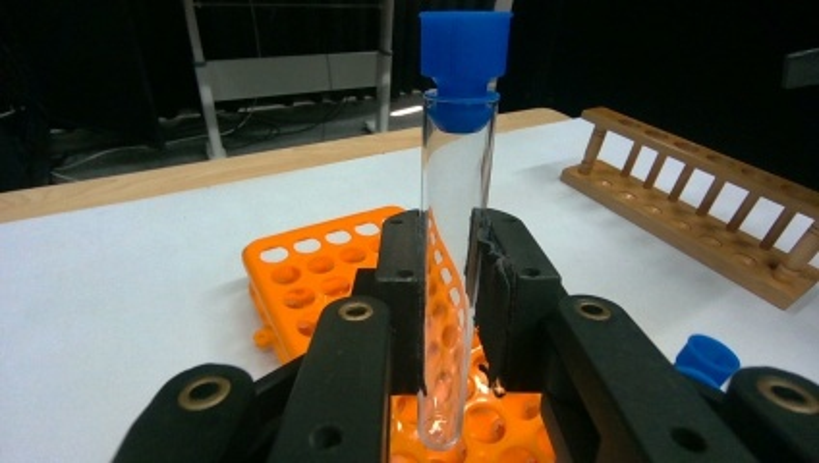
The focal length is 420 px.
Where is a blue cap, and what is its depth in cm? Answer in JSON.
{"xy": [464, 35], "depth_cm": 6.5}
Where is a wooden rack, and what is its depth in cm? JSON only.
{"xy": [775, 274], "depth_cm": 35.0}
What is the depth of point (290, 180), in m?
0.442
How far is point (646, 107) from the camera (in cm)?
115.4
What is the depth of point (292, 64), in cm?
168.4
